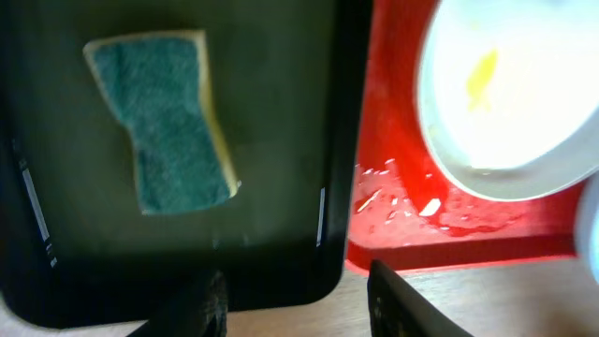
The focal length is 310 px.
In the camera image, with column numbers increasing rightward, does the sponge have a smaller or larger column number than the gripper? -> smaller
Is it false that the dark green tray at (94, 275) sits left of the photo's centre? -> no
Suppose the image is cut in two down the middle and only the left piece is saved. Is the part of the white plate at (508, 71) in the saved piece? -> no
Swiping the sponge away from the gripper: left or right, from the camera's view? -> left
